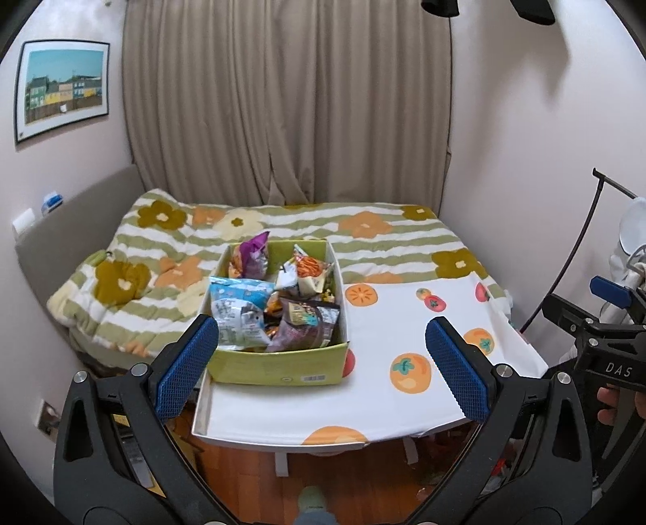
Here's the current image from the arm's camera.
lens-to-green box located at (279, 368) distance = 37 centimeters.
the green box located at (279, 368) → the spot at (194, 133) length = 152 centimeters.
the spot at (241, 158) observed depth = 141 centimeters.
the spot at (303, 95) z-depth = 128 centimeters.
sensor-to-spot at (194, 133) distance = 130 centimeters.
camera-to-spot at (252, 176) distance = 148 centimeters.
